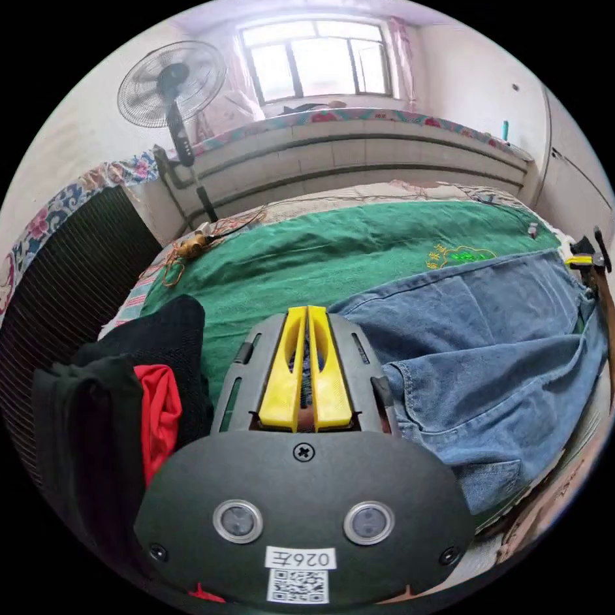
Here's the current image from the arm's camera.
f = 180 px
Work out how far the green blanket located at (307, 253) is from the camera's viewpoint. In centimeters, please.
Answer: 41.6
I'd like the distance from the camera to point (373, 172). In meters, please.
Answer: 1.059
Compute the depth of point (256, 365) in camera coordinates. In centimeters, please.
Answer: 8.0
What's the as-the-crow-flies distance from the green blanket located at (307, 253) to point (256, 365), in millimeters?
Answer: 370
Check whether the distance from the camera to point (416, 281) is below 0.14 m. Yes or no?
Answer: no
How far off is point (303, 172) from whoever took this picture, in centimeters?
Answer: 104.5
